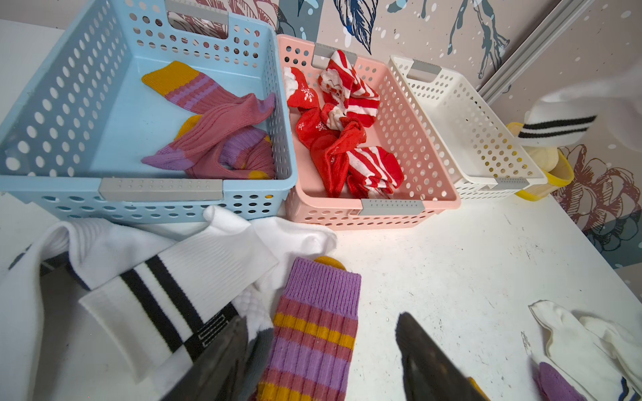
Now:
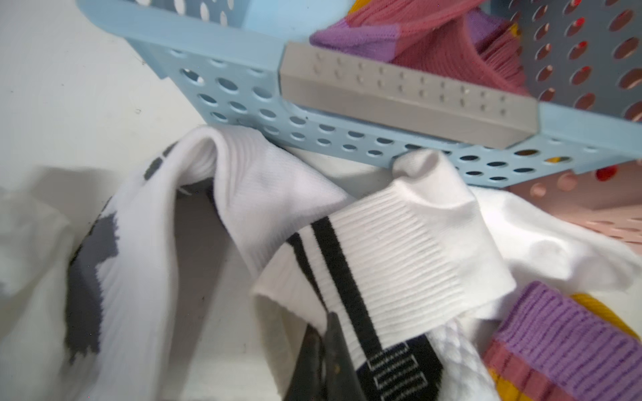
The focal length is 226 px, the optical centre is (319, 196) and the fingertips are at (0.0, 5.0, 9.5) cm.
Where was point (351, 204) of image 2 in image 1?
[175, 244]
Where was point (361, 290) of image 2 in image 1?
[185, 291]
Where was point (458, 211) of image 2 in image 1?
[242, 233]
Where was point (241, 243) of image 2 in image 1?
[92, 284]
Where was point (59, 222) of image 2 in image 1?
out of view
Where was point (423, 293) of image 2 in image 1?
[223, 281]
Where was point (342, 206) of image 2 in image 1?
[169, 247]
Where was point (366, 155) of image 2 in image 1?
[187, 217]
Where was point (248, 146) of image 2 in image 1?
[93, 227]
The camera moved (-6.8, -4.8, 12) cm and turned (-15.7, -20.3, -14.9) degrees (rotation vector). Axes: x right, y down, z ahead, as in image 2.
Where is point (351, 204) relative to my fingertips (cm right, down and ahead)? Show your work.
In image 1: (175, 244)
Lens distortion: small
Corrected for the turn = (175, 244) rotated by (15.7, 20.3, 14.9) degrees = (271, 156)
Shift in x = 271 - 351 = -80 px
Pixels from centre = 271 - 319 = -48 px
Depth = (focal length · move right - pixels from centre · move ahead) / shift = (226 · (-6.8) - (-48) · 12) / (-80) = (-1536.8 - (-576)) / (-80) = -960.8 / (-80) = 12.0 cm
Right of the camera = (x - centre x) · depth / focal length = (351 - 319) · 12.0 / 226 = 1.7 cm
Down from the camera = (y - centre y) · depth / focal length = (204 - 196) · 12.0 / 226 = 0.4 cm
Offset = (right, down, depth) - fingertips = (1.7, 0.4, 12.0) - (0.0, 5.0, 9.5) = (1.7, -4.6, 2.5) cm
Between the fingers? no
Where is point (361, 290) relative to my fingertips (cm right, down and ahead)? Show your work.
In image 1: (185, 291)
Lens distortion: small
Corrected for the turn = (185, 291) rotated by (15.7, 20.3, 14.9) degrees = (273, 196)
Shift in y = 196 - 290 = -94 px
Pixels from centre = 196 - 196 = 0 px
Depth = (focal length · move down - pixels from centre · move ahead) / shift = (226 · (-4.8) - 0 · 12) / (-94) = (-1084.8 - 0) / (-94) = -1084.8 / (-94) = 11.5 cm
Right of the camera ≈ 2.2 cm
Down from the camera ≈ 4.5 cm
Offset = (right, down, depth) - fingertips = (2.2, 4.5, 11.5) - (0.0, 5.0, 9.5) = (2.2, -0.5, 2.0) cm
Between the fingers? no
